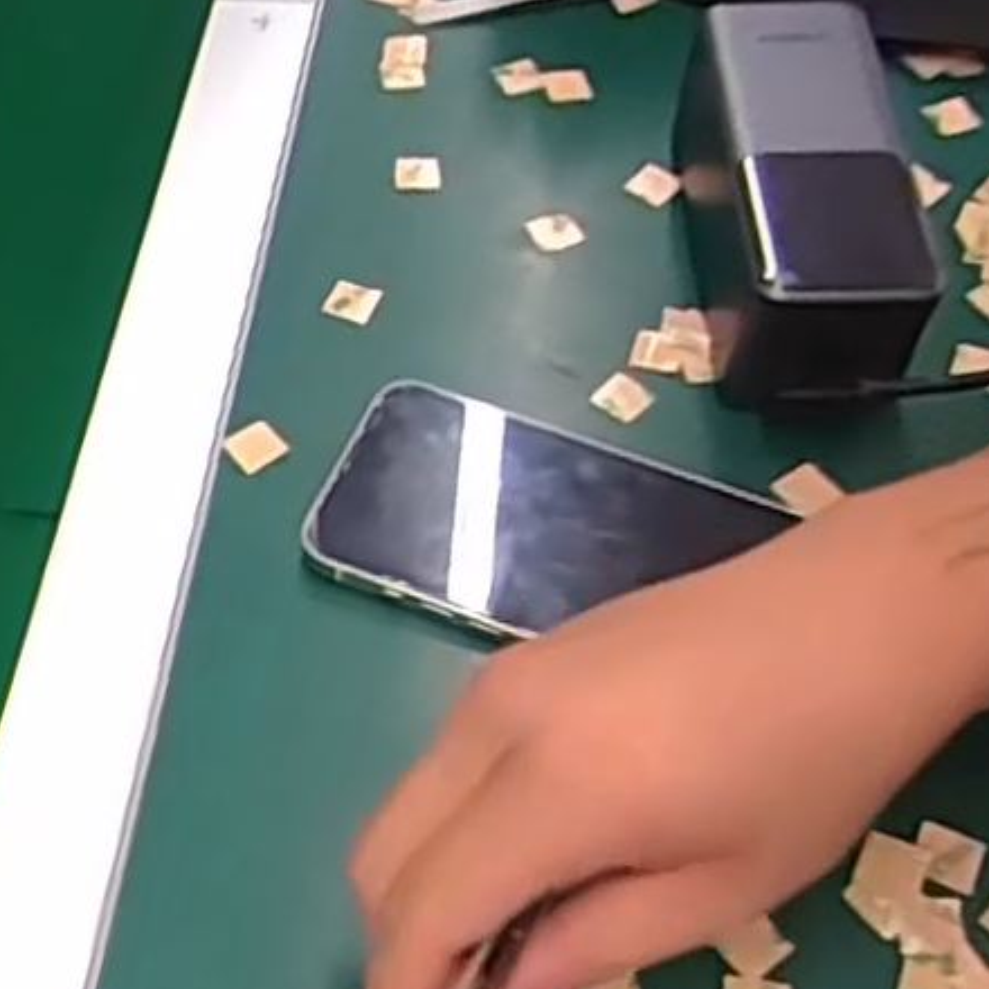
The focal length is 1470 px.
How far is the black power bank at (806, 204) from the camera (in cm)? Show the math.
Opposite edges: (764, 2), (844, 398)
Actual size: about 12.5 cm
Apparent size = sqrt((844 - 764)^2 + (398 - 2)^2) = 404 px
Distance from the camera = focal length * actual size / apparent size = 1470 * 12.5 / 404 = 45.5 cm
